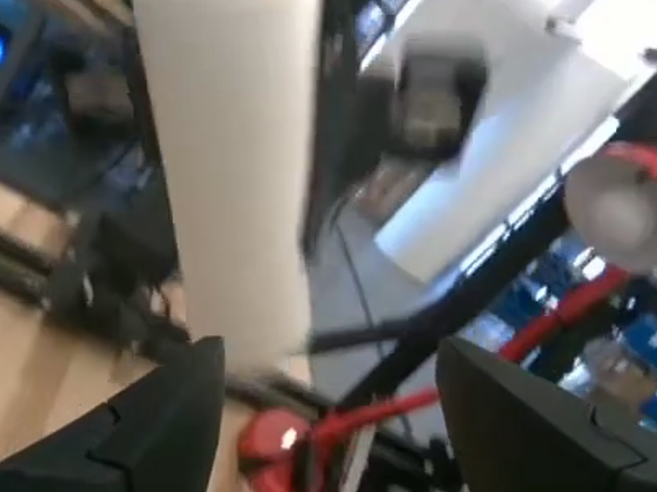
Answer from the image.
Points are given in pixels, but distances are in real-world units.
spatial distance pixel column 493, row 166 to pixel column 424, row 116: 4.488 m
measured distance pixel column 440, row 189 to pixel column 590, row 196: 4.177 m
range to pixel column 440, row 189: 4.623 m
lens-to-pixel column 605, row 0 distance: 3.829 m
est. distance pixel column 124, row 443 to pixel column 605, row 0: 4.578 m
